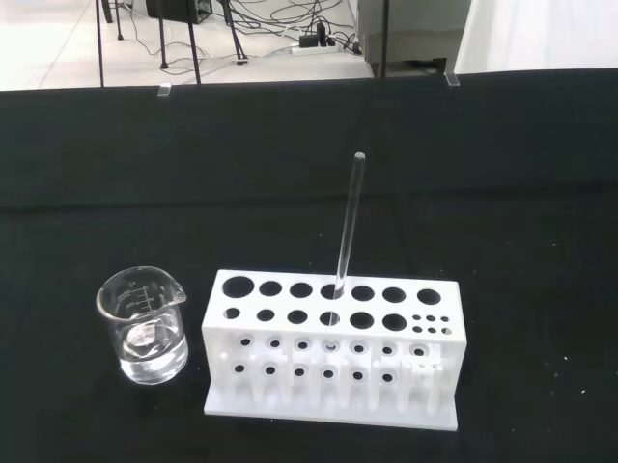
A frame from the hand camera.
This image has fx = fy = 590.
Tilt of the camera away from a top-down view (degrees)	49 deg
